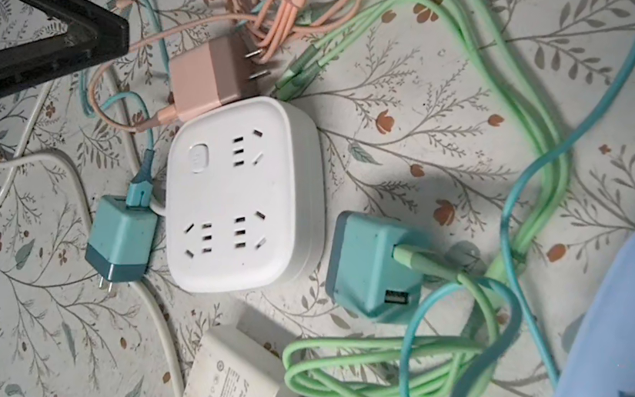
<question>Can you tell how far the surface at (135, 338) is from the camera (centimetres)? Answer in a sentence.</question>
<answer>The surface at (135, 338) sits 37.0 centimetres from the camera.</answer>
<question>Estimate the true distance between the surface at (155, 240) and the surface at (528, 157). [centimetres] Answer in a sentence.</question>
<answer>Taking depth into account, the surface at (155, 240) and the surface at (528, 157) are 25.3 centimetres apart.</answer>
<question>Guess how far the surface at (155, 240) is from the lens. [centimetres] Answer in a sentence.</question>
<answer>In camera coordinates, the surface at (155, 240) has a depth of 36.8 centimetres.</answer>
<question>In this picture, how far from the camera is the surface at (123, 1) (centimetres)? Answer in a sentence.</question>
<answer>Along the camera's viewing axis, the surface at (123, 1) is 39.4 centimetres out.</answer>
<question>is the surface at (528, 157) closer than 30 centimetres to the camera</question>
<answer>yes</answer>
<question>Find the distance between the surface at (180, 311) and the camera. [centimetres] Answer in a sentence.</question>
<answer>Seen from the camera, the surface at (180, 311) lies at a depth of 34.6 centimetres.</answer>
